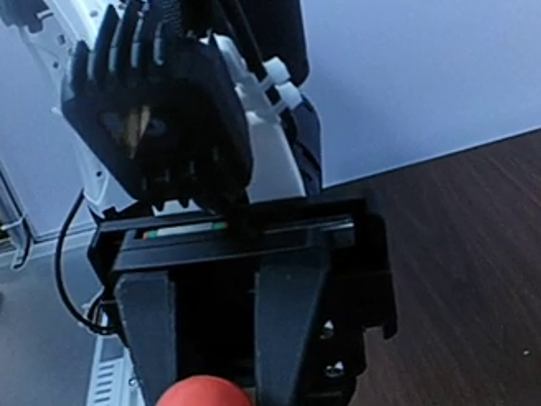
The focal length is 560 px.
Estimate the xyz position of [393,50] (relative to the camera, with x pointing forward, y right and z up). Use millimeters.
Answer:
(734, 166, 209)

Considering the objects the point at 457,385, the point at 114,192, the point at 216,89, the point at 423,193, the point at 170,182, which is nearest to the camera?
the point at 216,89

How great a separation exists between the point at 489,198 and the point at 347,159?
23.2 cm

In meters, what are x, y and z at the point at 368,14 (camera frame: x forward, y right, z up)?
(0.705, 0.126, 0.250)

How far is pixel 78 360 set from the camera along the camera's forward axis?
0.589m

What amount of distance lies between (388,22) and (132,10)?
657 millimetres

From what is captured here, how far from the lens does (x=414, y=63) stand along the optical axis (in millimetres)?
746

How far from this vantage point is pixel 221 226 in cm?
18.2

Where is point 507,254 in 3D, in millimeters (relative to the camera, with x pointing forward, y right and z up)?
(555, 248, -59)

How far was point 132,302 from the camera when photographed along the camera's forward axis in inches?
6.48

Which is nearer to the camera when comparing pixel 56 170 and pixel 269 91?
pixel 269 91

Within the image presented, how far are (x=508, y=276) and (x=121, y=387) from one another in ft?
1.343

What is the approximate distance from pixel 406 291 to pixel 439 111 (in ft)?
1.112

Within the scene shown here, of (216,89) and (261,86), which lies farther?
(261,86)

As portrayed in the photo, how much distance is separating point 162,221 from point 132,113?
0.076 meters

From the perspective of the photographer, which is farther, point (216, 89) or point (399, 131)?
point (399, 131)

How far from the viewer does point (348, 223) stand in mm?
177

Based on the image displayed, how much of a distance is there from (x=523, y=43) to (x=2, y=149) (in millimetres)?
782

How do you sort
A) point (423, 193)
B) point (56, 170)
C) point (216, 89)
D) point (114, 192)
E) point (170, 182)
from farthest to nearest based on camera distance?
1. point (56, 170)
2. point (423, 193)
3. point (114, 192)
4. point (170, 182)
5. point (216, 89)

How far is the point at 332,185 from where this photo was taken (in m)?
0.825

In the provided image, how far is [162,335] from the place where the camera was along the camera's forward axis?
6.14 inches

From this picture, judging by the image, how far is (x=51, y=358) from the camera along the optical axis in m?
0.599

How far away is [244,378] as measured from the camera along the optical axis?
0.657ft
